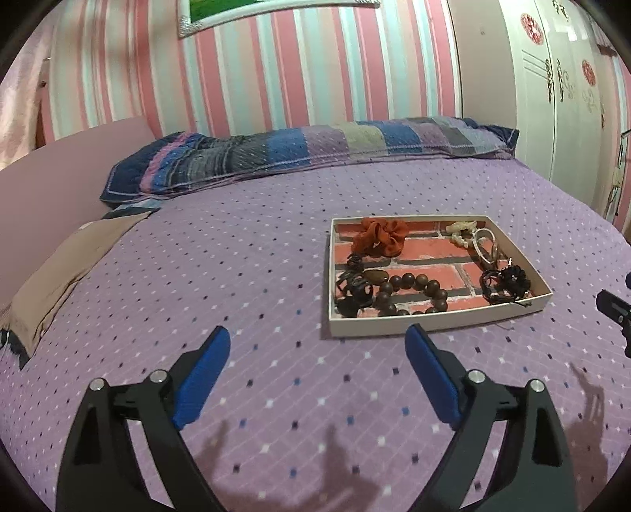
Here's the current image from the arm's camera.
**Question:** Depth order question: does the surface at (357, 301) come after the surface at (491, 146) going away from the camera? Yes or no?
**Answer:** no

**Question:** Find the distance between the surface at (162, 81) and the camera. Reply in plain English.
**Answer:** The distance between the lens and the surface at (162, 81) is 111.9 centimeters.

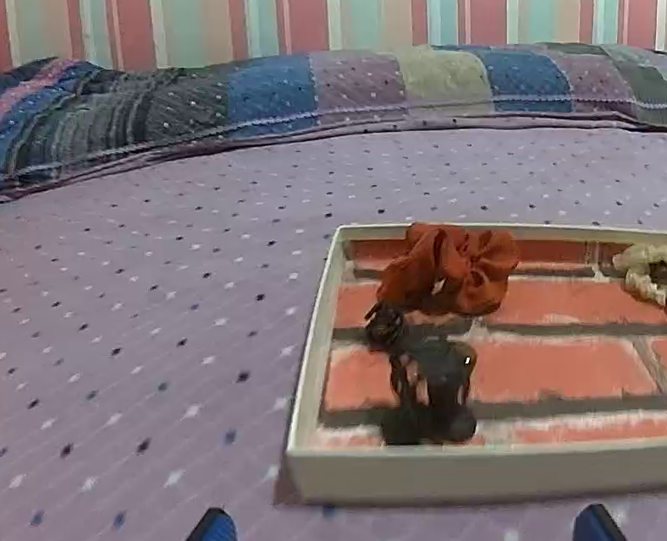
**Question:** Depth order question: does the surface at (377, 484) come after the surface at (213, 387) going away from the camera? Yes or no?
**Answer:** no

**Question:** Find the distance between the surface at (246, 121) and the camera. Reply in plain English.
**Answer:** The distance between the lens and the surface at (246, 121) is 93.0 centimeters.

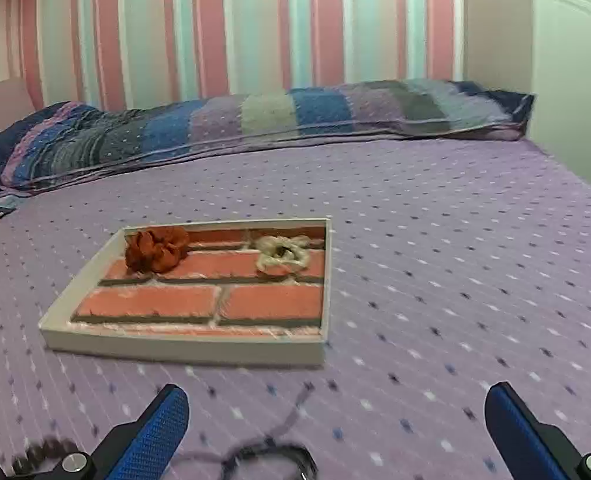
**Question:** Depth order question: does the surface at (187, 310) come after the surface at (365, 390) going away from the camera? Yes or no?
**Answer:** yes

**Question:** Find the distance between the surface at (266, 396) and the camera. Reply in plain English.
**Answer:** The distance between the lens and the surface at (266, 396) is 28.3 centimeters.

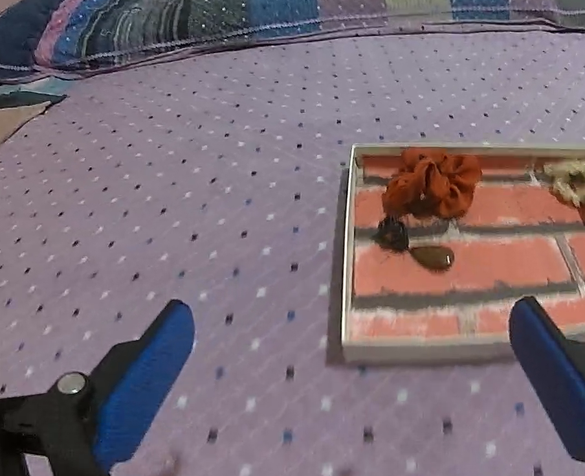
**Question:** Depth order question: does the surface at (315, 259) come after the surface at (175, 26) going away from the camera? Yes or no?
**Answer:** no

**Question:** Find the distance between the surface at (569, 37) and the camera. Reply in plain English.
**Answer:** The distance between the lens and the surface at (569, 37) is 73.0 centimeters.

